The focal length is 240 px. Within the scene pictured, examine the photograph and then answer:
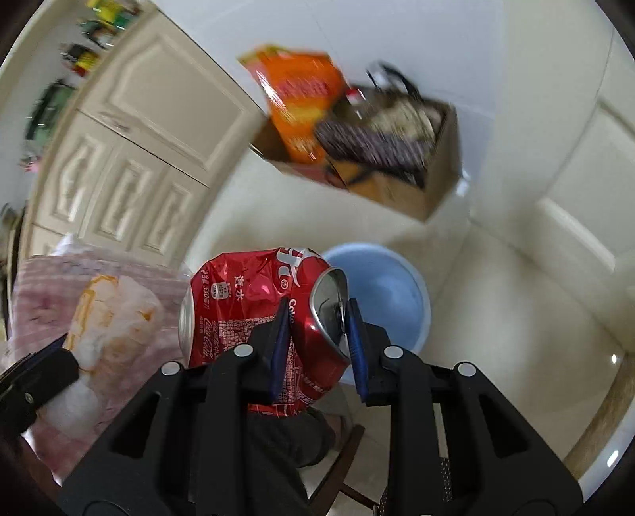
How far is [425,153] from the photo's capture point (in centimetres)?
38.6

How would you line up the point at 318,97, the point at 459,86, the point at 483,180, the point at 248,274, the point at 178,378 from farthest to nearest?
the point at 318,97 > the point at 483,180 > the point at 459,86 > the point at 248,274 > the point at 178,378

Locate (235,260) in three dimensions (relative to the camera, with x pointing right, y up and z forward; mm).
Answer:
(-51, -9, 143)

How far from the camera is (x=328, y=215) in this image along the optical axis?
2.571ft

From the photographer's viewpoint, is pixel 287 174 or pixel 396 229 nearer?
pixel 396 229

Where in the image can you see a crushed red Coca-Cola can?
(254, 314)

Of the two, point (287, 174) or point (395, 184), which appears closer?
point (395, 184)

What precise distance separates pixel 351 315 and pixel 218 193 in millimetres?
1048

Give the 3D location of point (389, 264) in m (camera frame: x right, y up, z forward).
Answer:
(0.137, -0.038, 0.463)

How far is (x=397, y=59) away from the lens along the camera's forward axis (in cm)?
36.2

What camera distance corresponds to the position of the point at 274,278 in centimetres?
12.7

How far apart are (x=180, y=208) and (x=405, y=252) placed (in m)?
0.864

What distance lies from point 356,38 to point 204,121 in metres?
0.678

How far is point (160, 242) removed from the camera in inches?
34.50

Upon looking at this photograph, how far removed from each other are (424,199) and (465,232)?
0.704 feet

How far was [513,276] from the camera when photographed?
0.504m

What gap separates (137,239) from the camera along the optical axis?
77.8cm

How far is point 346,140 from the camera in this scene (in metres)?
0.470
